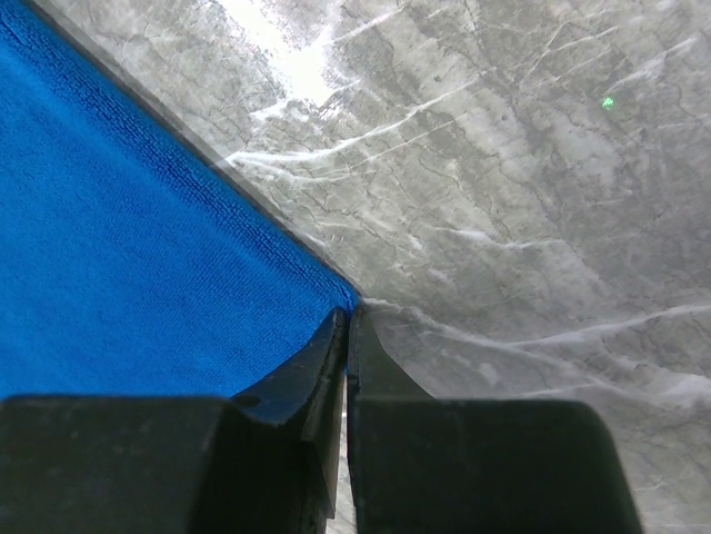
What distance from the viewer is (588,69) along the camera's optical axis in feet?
0.321

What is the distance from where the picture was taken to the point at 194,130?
13.6 centimetres

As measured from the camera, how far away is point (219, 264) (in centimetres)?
15.3

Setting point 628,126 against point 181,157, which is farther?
point 181,157

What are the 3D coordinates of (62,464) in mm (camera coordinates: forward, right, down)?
(31, -21, 14)

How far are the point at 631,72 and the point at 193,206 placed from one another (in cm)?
12.8

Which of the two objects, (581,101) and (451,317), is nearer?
(581,101)

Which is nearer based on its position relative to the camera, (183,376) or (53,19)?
(53,19)

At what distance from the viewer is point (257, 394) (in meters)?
0.077

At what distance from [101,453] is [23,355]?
0.232 metres

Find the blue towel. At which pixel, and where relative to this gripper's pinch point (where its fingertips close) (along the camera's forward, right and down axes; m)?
(123, 246), offset (0.012, -0.084, -0.025)

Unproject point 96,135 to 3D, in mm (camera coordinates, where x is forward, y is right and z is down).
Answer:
(142, -88, -42)

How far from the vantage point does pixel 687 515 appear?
0.147 metres

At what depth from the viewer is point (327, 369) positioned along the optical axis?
94mm

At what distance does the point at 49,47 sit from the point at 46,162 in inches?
1.57

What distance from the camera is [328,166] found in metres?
0.128

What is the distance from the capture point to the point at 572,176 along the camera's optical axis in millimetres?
109

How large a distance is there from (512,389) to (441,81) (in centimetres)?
9.9
